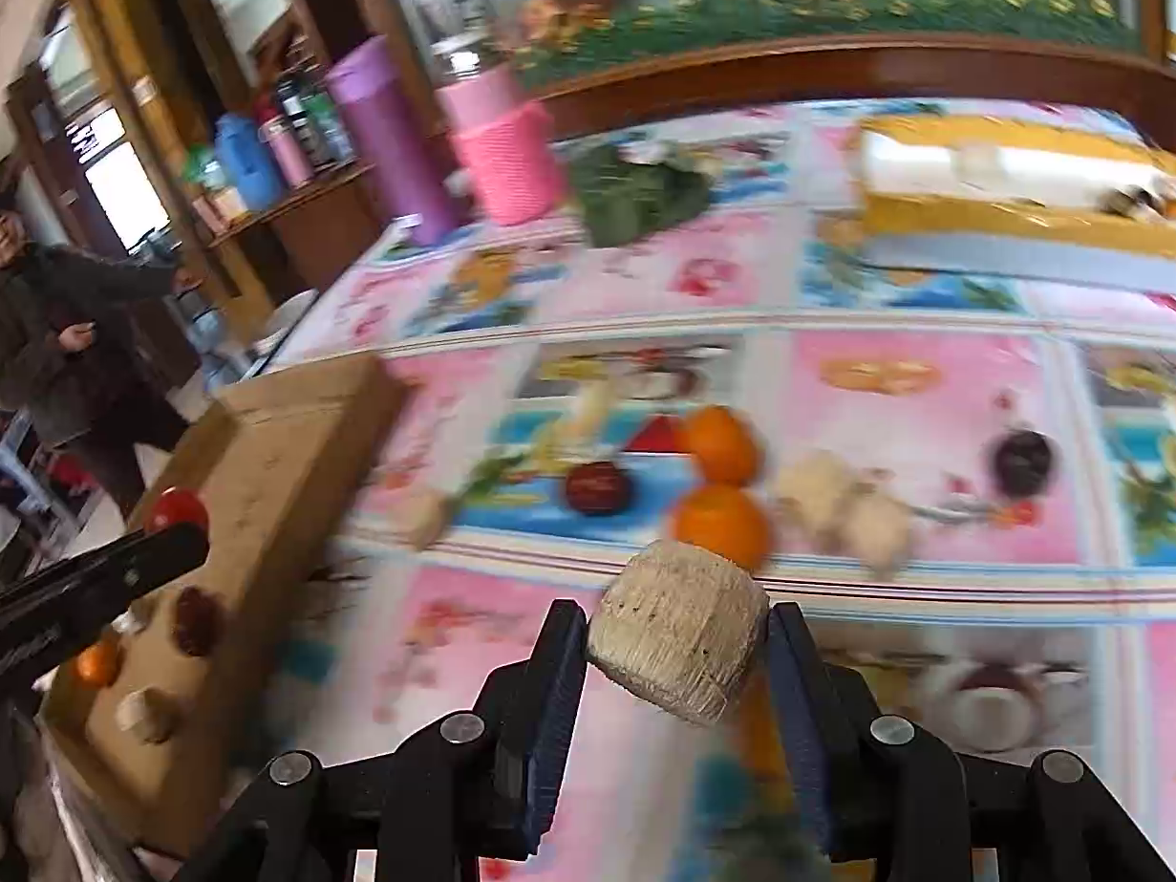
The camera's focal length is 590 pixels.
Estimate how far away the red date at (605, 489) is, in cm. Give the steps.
Physical size: about 2.8 cm
Edges: (563, 489), (634, 489)
Size in pixels = 634 - 563 = 71 px
Depth = focal length * physical size / size in pixels = 590 * 2.8 / 71 = 23.3 cm
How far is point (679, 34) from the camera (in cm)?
105.6
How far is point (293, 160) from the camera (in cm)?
129.0
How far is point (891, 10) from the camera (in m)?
0.890
